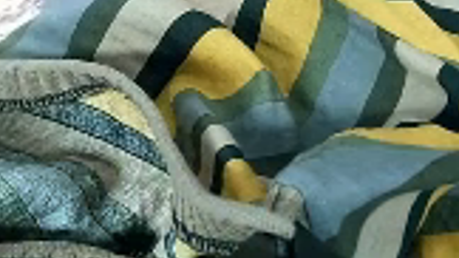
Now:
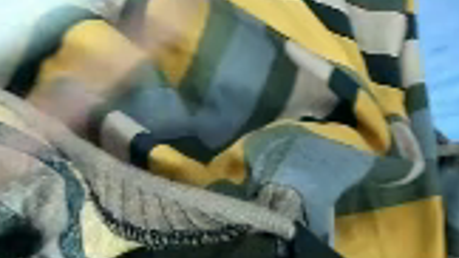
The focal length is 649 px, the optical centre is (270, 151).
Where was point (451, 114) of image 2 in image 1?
out of view
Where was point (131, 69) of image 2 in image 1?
[250, 76]
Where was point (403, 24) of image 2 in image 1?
out of view
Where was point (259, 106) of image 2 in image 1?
[374, 118]
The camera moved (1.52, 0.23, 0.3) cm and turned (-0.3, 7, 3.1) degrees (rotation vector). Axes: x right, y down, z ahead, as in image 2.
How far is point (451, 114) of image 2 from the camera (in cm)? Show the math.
Match in image 1: out of view, so can't triangulate
Depth ≈ 36.2 cm
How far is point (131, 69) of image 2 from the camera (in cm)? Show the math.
Match in image 1: (250, 76)
Lens distortion: small
Without the rotation = (250, 76) rotated by (0.3, -7, -3.1) degrees = (166, 75)
Shift in x = 166 − 131 = 35 px
Pixels from centre = 166 − 270 = -104 px
Depth = (focal length × move right − pixels from centre × move ahead) / shift = (649 × 1.52 − (-104) × 0.3) / 35 = (986.48 − (-31.2)) / 35 = 1017.68 / 35 = 29.1 cm
